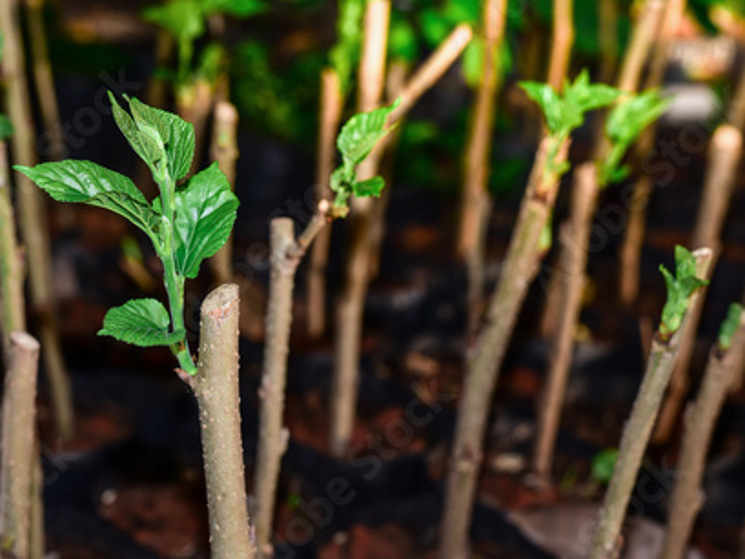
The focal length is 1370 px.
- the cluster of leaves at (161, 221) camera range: 42 centimeters
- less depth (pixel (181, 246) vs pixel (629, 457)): pixel (181, 246)
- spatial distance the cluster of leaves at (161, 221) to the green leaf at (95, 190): 2 centimeters
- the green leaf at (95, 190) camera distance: 41 centimeters
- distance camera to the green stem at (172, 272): 42 centimeters
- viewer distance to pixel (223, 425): 43 centimeters
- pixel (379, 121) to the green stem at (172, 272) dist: 10 centimeters
